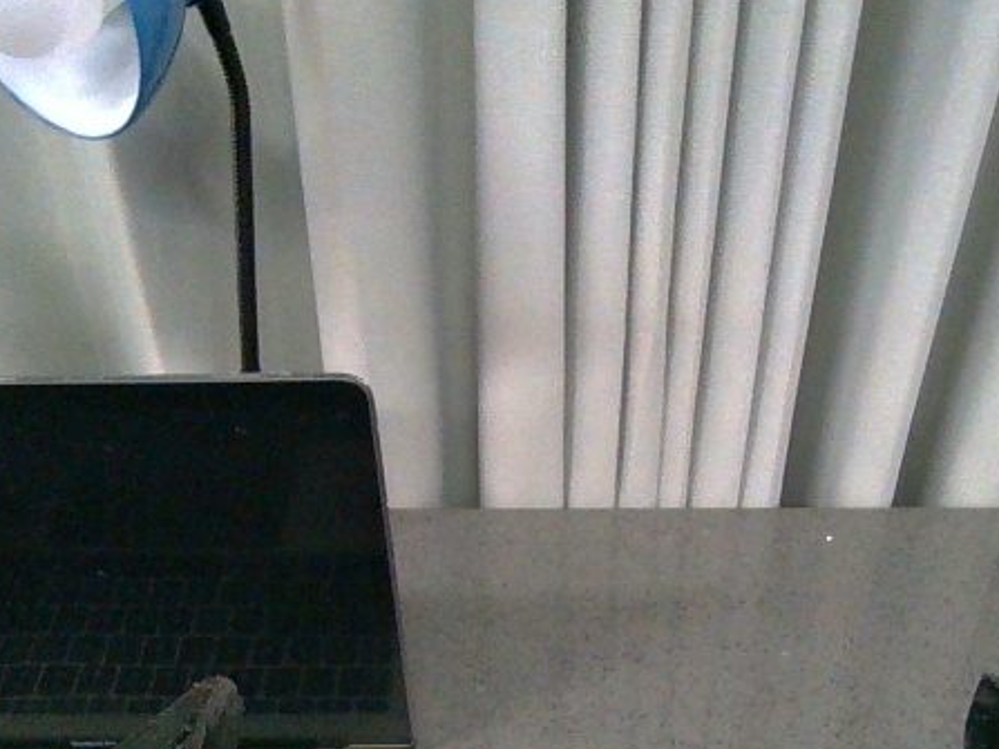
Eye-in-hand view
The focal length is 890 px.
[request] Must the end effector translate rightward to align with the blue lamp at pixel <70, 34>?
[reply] No.
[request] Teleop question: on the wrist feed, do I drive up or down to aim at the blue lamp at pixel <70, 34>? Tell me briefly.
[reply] I'd say up.
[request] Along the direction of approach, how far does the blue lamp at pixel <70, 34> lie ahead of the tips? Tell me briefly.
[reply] I'd say 31.2 cm.
